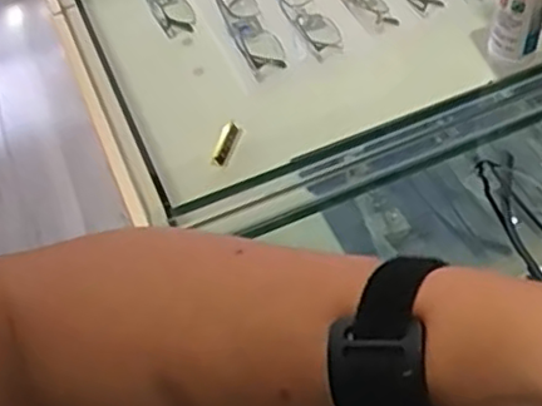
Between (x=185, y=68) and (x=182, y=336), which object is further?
(x=185, y=68)

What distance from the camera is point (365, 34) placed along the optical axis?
82.1 cm

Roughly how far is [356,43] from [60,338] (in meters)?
0.563

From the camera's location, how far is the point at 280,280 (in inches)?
11.86

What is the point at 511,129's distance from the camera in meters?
0.462

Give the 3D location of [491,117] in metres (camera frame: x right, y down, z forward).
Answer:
(0.135, -0.053, 0.466)

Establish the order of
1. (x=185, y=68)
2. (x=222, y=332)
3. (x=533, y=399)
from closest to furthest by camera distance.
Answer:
(x=533, y=399) → (x=222, y=332) → (x=185, y=68)

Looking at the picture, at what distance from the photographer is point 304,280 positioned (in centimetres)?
29.5

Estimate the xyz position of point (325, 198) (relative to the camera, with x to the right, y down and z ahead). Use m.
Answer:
(0.031, -0.003, 0.442)

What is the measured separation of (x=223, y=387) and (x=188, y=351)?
0.020 meters

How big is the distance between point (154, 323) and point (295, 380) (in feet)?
0.209

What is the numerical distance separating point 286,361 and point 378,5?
0.617 meters

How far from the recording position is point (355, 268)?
29.5 cm

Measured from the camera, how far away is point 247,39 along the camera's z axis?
819mm

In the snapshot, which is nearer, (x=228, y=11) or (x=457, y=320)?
(x=457, y=320)

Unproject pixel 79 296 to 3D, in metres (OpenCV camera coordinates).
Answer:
(-0.080, 0.039, 0.337)

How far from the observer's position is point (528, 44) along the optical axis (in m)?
0.469

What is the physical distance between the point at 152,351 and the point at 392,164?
20.5 cm

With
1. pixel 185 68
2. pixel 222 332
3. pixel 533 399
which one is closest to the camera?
pixel 533 399

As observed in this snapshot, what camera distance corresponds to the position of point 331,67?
79.9cm

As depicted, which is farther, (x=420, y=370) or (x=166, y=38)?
(x=166, y=38)

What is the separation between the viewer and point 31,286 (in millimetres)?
351
